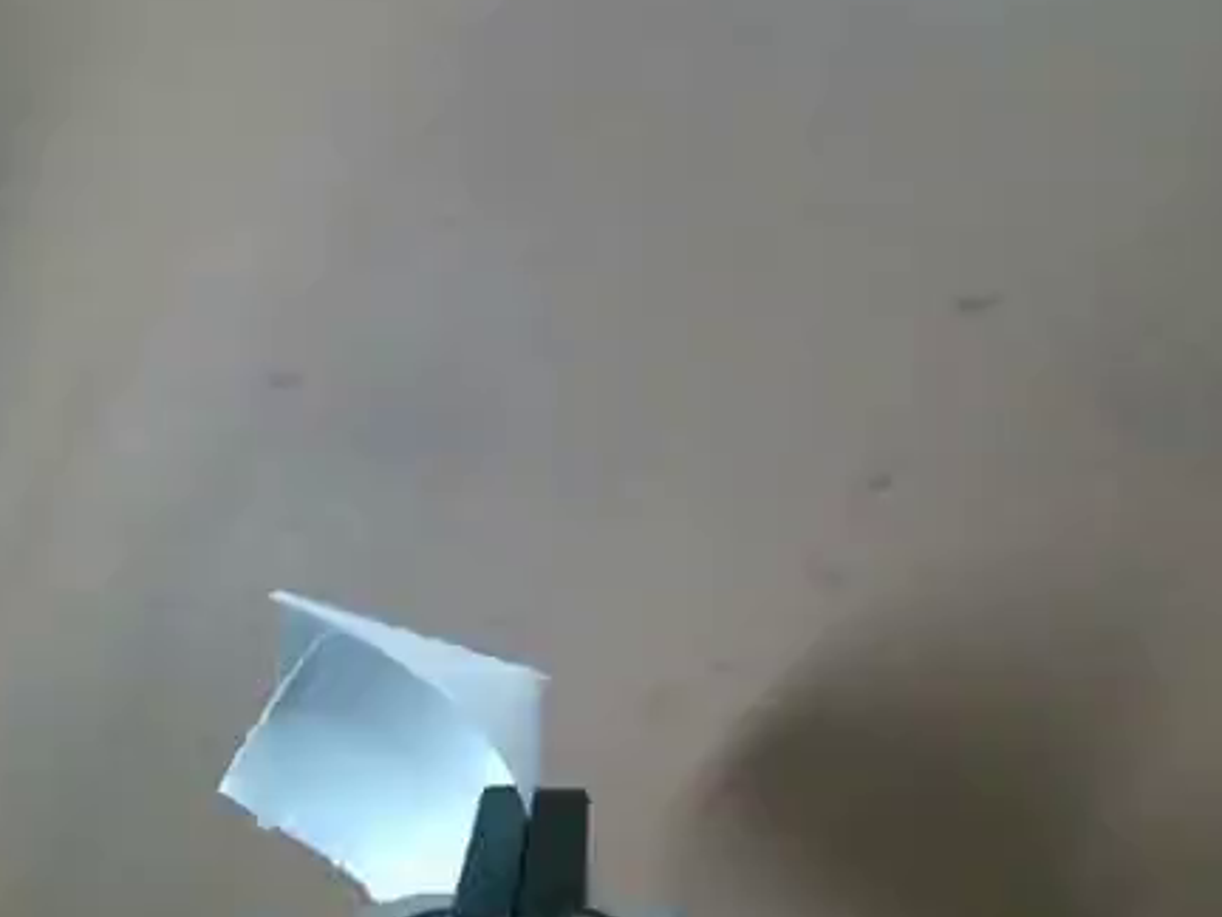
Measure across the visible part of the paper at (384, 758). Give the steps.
Actual size ≈ 4.0 cm
Endpoints: (349, 873), (422, 637)
Size in pixels = √((422 − 349)² + (873 − 637)²) = 247 px
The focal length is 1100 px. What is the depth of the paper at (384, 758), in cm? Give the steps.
Depth = focal length × actual size ÷ size in pixels = 1100 × 4.0 ÷ 247 = 17.8 cm
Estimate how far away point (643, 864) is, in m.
0.22
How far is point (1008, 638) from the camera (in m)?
0.19
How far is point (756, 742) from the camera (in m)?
0.21
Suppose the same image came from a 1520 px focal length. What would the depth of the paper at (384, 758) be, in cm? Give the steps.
Depth = focal length × actual size ÷ size in pixels = 1520 × 4.0 ÷ 247 = 24.6 cm
